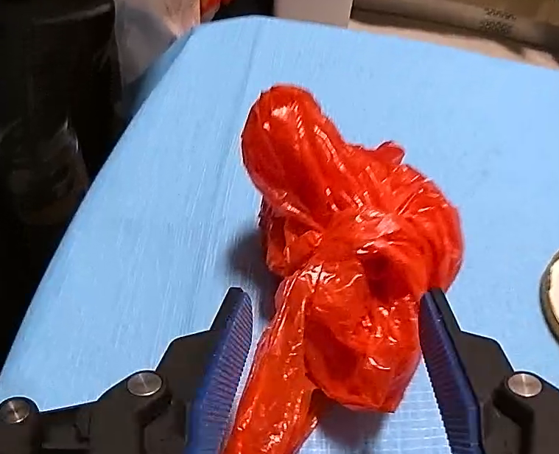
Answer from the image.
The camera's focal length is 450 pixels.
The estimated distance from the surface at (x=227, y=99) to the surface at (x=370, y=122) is 9.4 cm.
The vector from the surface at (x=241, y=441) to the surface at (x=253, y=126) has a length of 10.4 cm.
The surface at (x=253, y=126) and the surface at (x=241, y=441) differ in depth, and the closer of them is the surface at (x=241, y=441).
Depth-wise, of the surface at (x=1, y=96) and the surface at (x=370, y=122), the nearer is the surface at (x=370, y=122).
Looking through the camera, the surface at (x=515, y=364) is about 17.6 cm away.
